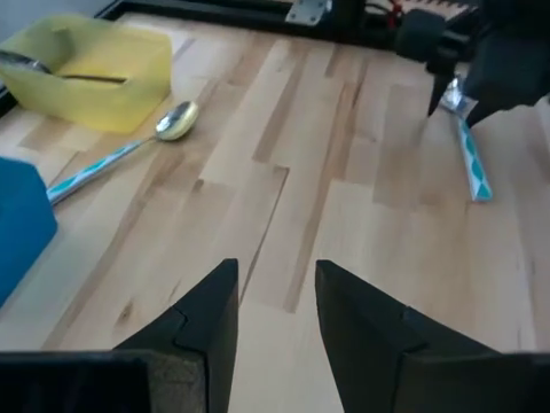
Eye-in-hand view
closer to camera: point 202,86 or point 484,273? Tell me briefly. Point 484,273, by the look of it.
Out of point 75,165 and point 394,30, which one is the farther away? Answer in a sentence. Point 394,30 lies farther out.
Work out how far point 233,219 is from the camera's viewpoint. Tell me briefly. Looks like 35.0 cm.
